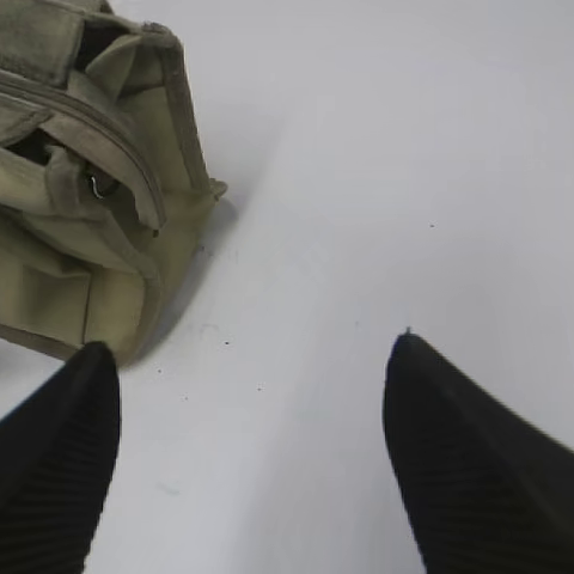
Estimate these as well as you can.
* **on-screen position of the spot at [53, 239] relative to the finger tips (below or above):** above
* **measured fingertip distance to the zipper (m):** 0.20
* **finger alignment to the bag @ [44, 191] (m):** left 0.08, up 0.00
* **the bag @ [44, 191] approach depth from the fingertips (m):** 0.12
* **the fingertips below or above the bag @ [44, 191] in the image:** below
